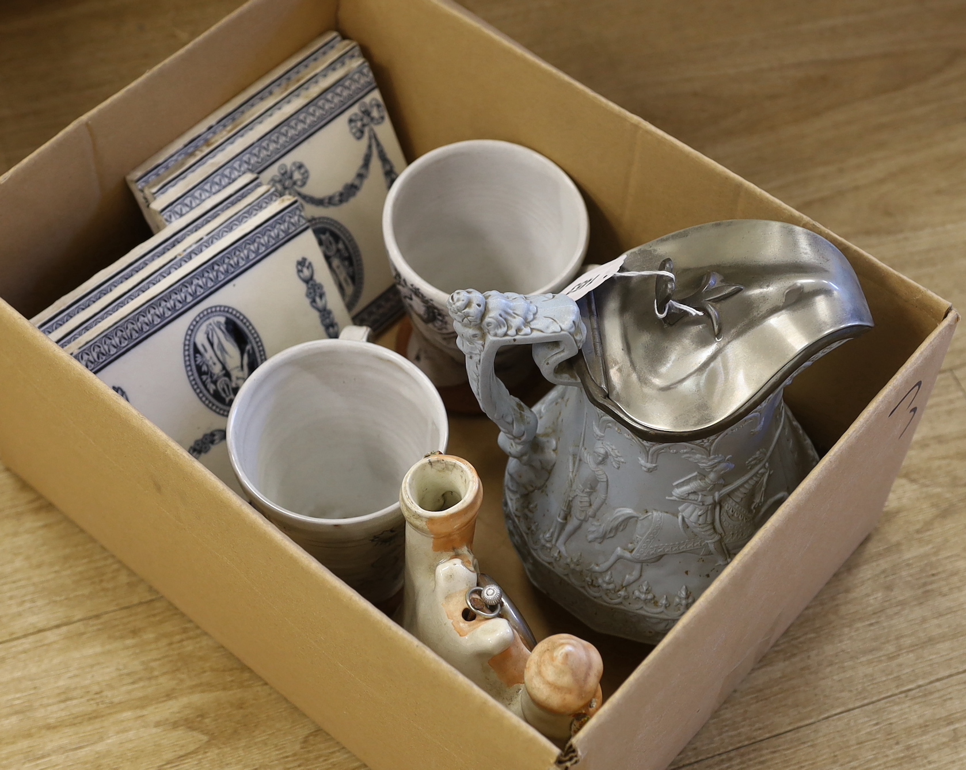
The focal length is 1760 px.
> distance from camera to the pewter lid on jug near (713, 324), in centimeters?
78.4 cm or so.
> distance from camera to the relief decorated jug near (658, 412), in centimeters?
77.8 cm or so.
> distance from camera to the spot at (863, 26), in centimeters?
118.9 cm or so.
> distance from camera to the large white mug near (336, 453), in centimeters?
95.1 cm or so.
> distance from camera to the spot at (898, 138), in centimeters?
113.1 cm or so.
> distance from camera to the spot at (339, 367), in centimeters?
90.9 cm or so.
